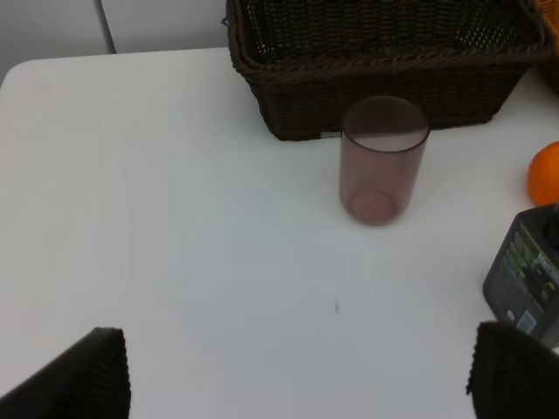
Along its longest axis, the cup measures 11.2 centimeters.
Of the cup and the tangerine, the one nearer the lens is the cup.
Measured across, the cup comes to 6.4 centimeters.
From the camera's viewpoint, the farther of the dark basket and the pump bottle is the dark basket.
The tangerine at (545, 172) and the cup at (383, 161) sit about 16.7 centimeters from each other.
